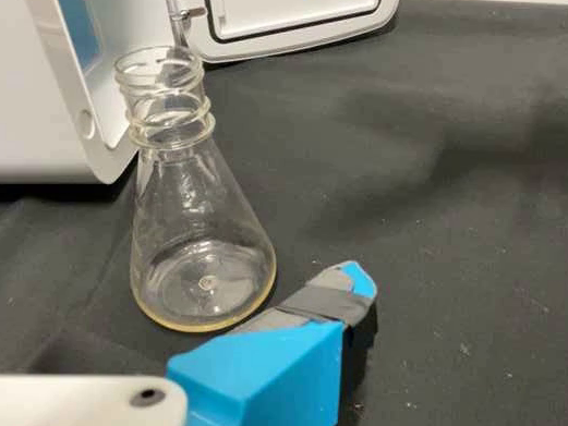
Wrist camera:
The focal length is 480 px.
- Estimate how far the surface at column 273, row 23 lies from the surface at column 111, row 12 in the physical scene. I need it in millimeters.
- approx. 170mm
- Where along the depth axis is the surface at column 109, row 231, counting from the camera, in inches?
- approx. 13.2in
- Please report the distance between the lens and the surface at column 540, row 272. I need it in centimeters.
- approx. 28.1cm
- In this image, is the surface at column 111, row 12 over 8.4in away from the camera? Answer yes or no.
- yes
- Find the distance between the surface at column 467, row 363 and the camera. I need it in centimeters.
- approx. 23.6cm
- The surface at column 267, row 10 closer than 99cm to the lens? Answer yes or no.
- yes
